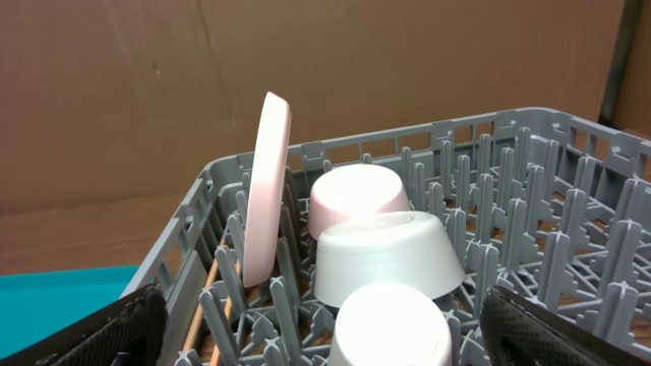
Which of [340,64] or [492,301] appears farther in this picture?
[340,64]

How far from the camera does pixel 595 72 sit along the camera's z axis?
0.544 metres

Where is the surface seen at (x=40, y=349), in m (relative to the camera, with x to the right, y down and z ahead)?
(-0.051, 0.030, 0.059)

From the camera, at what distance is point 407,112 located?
578 millimetres

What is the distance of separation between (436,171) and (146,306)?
455 mm

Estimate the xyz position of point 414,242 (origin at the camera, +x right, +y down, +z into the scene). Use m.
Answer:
(0.062, 0.041, 0.222)

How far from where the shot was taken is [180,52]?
1.759 ft

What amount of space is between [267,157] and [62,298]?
0.357m

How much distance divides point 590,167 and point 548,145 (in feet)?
0.216

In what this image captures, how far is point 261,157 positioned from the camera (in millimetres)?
250

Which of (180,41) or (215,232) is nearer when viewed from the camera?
(215,232)

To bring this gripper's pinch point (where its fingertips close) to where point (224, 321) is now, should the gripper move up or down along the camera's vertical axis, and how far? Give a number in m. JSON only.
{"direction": "down", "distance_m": 0.073}

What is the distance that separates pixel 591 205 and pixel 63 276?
657mm

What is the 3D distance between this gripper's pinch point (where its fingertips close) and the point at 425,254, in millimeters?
148

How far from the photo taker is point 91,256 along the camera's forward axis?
483mm

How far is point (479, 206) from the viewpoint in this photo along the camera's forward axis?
36.7 centimetres

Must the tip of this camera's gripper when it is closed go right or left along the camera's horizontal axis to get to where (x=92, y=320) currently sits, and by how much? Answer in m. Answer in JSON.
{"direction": "left", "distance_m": 0.049}

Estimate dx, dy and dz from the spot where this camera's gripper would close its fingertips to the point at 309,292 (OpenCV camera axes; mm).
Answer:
(-12, 74, 229)

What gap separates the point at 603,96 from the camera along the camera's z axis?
0.559 metres

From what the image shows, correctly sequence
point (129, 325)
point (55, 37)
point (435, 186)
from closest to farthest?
point (129, 325) → point (435, 186) → point (55, 37)

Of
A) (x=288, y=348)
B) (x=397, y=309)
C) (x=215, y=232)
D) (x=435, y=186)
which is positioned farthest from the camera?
(x=215, y=232)

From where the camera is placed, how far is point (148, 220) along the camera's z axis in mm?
564

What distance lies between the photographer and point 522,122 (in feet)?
1.524

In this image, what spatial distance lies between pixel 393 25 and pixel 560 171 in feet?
1.050

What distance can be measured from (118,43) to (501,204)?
62.4cm

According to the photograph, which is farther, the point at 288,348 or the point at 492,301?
the point at 288,348

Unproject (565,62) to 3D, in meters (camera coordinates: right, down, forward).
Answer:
(0.400, -0.197, 0.539)
